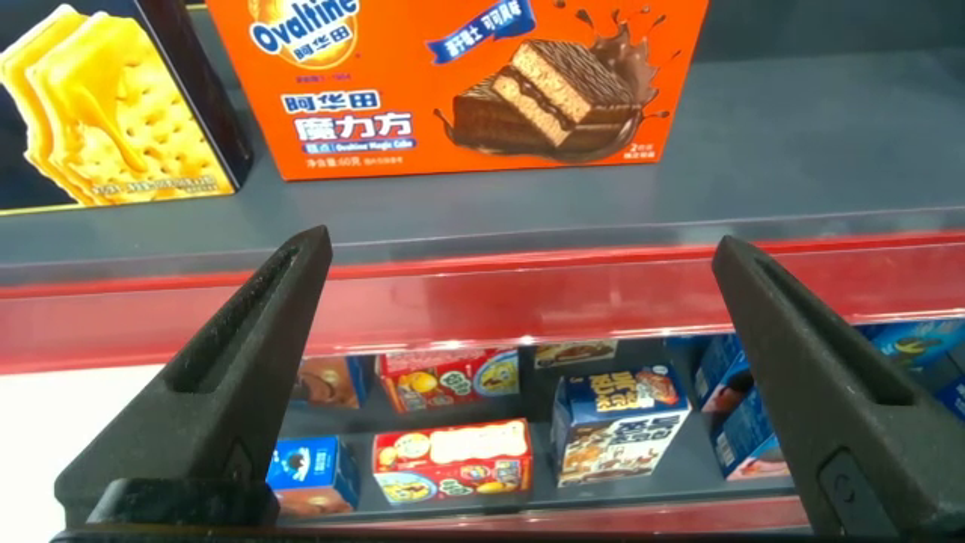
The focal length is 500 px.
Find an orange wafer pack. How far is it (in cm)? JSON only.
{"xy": [451, 83], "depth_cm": 19.7}
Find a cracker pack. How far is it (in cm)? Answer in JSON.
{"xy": [106, 104], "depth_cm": 18.9}
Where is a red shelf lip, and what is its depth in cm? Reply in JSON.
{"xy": [483, 302], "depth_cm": 20.5}
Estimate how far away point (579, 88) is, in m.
0.20
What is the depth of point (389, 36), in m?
0.18
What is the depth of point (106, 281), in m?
0.20
